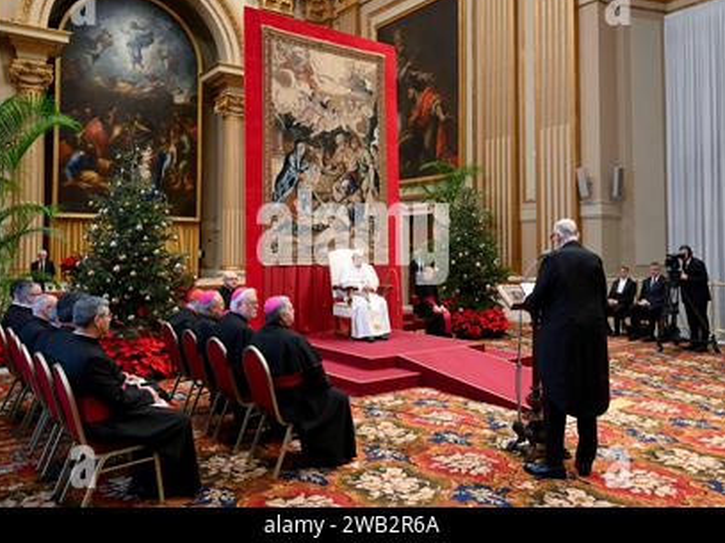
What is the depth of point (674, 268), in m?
8.99
